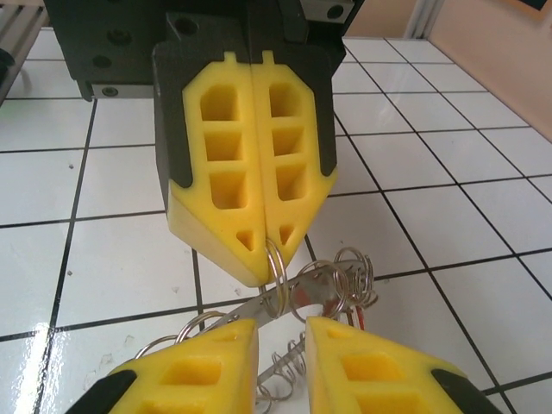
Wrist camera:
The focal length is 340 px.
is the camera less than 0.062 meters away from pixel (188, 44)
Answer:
no
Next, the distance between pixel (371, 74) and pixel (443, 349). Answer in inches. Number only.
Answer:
17.4
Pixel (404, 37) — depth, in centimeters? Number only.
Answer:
75.8
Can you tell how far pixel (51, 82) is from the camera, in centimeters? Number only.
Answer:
42.8
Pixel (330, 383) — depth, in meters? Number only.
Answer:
0.060
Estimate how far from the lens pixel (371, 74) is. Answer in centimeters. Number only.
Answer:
55.3
